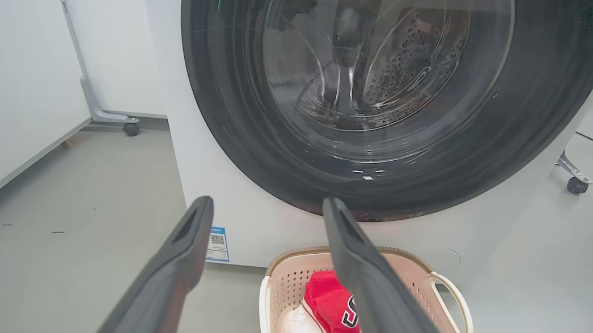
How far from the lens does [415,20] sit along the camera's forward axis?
35.2 cm

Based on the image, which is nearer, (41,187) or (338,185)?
(338,185)

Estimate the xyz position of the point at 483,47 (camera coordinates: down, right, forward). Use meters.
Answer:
(-0.145, 0.227, 0.347)

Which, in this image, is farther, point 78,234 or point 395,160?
point 78,234

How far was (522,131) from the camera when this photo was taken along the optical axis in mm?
346

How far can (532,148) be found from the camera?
1.157 feet

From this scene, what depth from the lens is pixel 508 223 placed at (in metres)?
0.48

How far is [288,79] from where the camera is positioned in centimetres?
40.0

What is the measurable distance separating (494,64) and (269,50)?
0.906ft

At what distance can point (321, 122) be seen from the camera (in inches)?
17.29

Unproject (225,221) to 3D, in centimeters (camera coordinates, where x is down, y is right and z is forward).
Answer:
(10.3, -13.3, 52.2)

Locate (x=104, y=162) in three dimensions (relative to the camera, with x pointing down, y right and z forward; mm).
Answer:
(-11, -613, 845)

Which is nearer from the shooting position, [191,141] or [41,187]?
[191,141]

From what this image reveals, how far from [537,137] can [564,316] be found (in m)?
0.46

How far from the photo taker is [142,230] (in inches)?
25.77

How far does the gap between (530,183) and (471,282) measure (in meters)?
0.25

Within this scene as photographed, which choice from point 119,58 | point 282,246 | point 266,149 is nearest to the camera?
point 266,149

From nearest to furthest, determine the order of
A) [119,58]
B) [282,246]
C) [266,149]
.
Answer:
1. [266,149]
2. [282,246]
3. [119,58]

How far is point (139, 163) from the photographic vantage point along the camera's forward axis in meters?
0.85

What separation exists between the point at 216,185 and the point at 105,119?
2.325ft

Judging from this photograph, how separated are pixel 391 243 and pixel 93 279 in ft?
1.93

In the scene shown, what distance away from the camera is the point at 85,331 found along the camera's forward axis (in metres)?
0.46

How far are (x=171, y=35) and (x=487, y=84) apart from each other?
401mm
